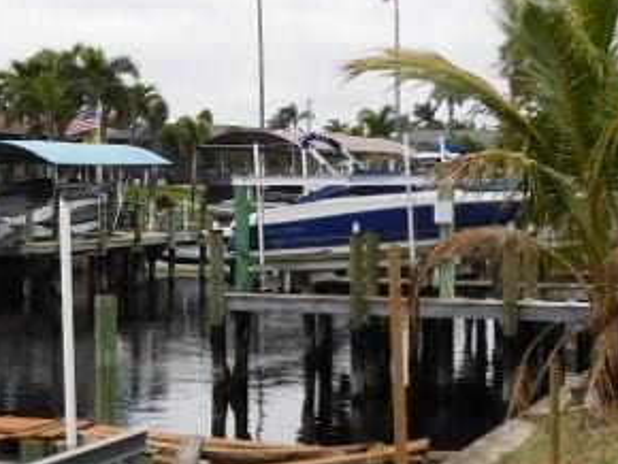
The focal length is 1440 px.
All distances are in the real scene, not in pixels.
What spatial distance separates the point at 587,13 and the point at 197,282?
35.6 metres

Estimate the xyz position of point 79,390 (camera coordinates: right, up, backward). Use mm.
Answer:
(-4065, -2827, -25577)

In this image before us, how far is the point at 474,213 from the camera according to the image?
28.9 m

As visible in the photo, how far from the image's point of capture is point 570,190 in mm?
13315

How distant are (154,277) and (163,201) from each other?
11.3m

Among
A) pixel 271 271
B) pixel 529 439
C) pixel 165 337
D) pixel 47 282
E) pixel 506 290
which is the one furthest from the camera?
pixel 47 282

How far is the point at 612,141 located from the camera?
12991 millimetres

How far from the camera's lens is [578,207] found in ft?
43.8

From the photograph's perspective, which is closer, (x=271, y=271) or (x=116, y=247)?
(x=271, y=271)

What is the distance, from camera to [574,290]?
88.0 ft

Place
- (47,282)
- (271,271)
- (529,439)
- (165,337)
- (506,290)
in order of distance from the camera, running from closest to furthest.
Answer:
(529,439)
(506,290)
(271,271)
(165,337)
(47,282)

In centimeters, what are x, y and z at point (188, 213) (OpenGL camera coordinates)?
(-427, 63, -5120)

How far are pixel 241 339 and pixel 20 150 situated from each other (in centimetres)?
1558

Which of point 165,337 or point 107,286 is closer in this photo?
point 165,337

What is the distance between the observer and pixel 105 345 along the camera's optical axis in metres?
14.6

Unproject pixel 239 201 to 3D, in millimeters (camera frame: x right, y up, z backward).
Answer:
(-1198, 533, -25037)

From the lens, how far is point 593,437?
1190cm

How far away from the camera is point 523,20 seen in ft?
42.6

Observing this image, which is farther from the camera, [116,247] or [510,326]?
[116,247]

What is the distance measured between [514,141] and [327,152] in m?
26.8

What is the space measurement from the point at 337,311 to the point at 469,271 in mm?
10221

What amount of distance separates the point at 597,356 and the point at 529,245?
48.0 inches

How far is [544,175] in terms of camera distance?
13.5 meters
